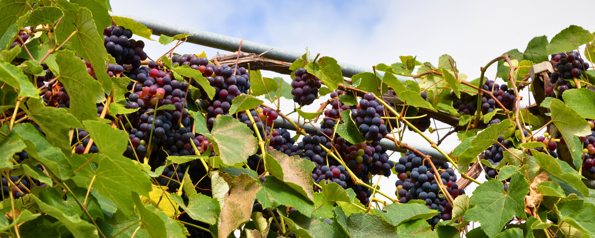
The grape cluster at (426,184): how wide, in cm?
It's about 15.3 cm across.
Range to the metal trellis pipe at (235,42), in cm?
Roughly 125.6 cm.
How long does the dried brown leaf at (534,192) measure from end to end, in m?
My estimate is 0.097 m.
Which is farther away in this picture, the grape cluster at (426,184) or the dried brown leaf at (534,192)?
The grape cluster is deeper.
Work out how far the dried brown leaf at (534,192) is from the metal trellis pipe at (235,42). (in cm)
The distance is about 81.4 cm.
